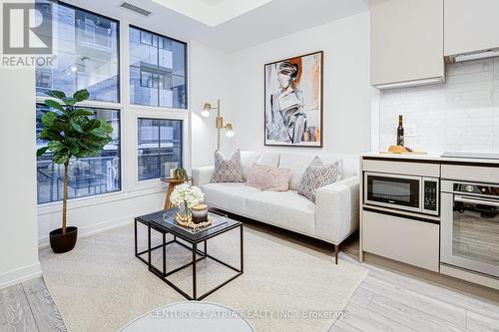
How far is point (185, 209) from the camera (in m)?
2.246
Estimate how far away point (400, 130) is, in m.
2.729
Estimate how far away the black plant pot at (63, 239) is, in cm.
266.2
